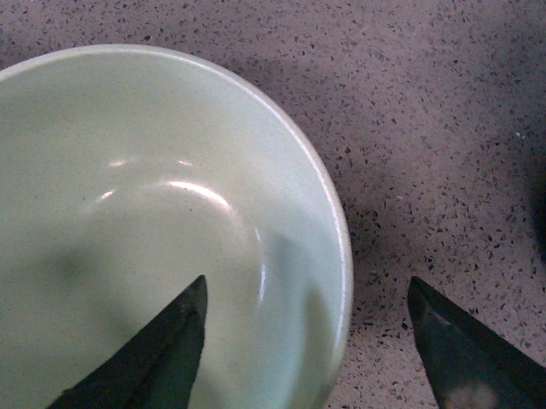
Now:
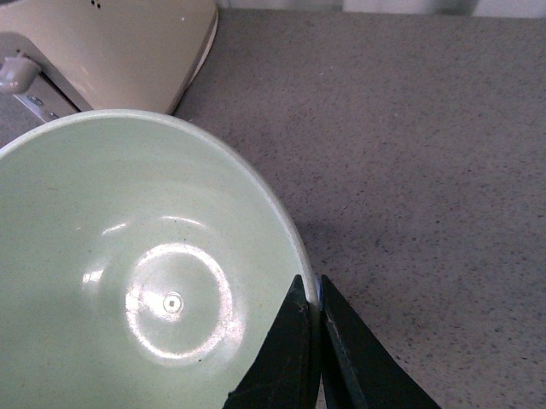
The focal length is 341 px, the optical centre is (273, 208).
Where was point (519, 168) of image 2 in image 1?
out of view
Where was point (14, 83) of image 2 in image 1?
out of view
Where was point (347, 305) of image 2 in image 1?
on the gripper
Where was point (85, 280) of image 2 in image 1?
moved
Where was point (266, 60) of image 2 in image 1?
out of view
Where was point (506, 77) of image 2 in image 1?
out of view
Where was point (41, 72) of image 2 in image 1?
out of view
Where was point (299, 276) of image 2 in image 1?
on the gripper
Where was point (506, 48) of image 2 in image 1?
out of view
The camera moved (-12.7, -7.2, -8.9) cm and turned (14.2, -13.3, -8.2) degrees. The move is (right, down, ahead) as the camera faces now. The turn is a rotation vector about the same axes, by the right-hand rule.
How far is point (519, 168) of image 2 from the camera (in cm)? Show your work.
In image 1: out of view, so can't triangulate
Depth by eye ≈ 28.6 cm
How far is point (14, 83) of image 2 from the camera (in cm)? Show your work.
In image 1: out of view, so can't triangulate
Depth by eye ≈ 24.2 cm
